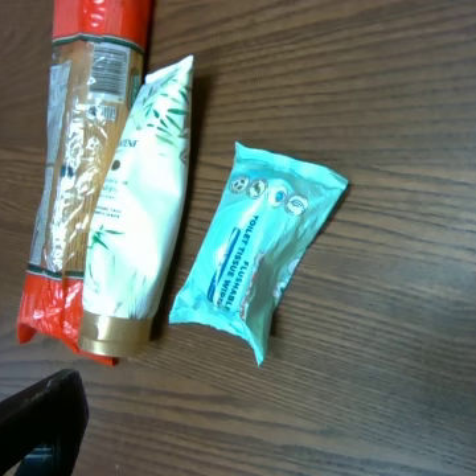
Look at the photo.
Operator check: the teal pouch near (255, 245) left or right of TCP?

Left.

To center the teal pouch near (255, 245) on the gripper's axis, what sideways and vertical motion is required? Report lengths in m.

Left by 0.022 meters and down by 0.043 meters.

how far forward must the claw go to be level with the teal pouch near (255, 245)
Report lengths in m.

0.165 meters.

